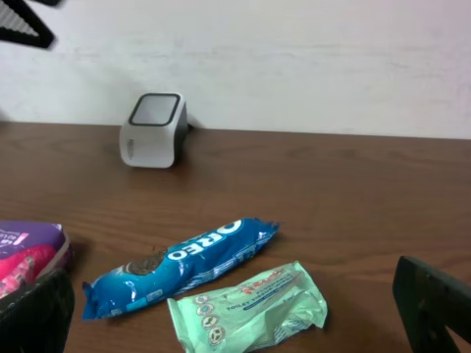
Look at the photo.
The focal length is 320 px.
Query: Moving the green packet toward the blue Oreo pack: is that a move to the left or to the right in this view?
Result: left
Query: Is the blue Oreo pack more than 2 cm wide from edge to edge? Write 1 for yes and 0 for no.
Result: 1
